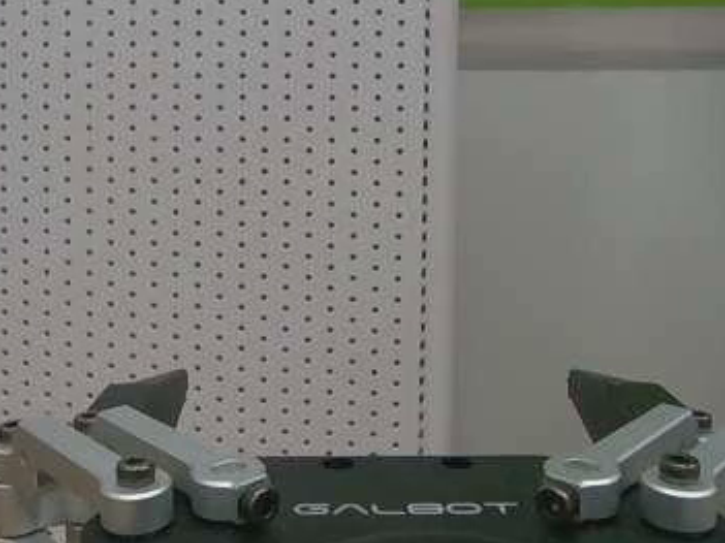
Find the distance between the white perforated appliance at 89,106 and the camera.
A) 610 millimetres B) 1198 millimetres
A) 610 millimetres

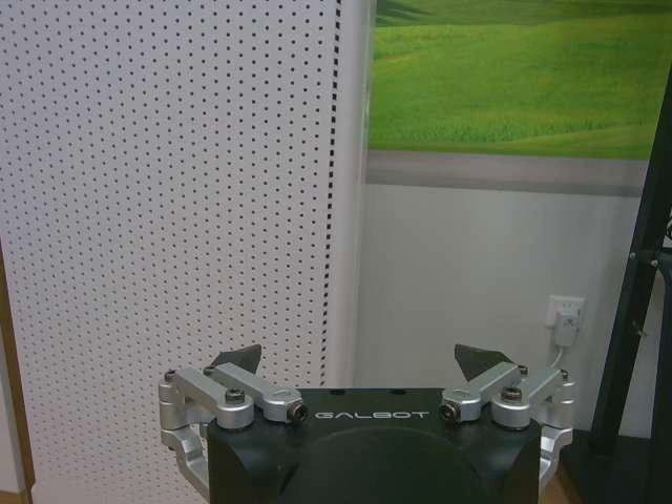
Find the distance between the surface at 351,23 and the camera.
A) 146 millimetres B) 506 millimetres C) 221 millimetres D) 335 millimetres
B) 506 millimetres

